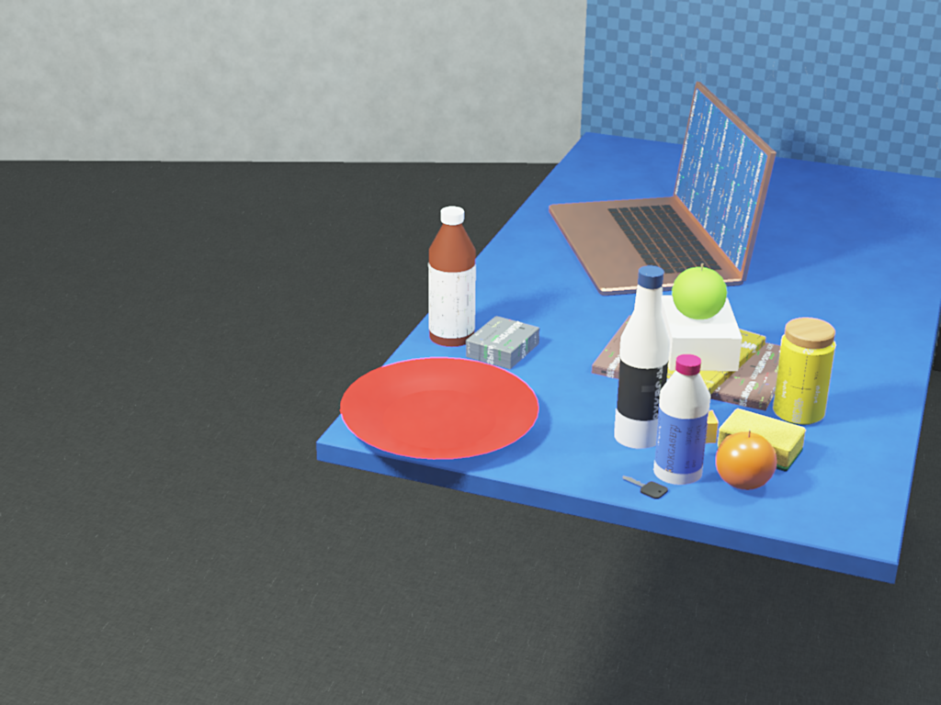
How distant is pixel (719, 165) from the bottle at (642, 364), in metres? 0.67 m
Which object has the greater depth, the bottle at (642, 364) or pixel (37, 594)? pixel (37, 594)
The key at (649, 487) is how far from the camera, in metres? 1.69 m
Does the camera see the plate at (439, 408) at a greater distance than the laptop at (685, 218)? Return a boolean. false
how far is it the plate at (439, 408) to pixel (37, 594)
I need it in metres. 1.22 m
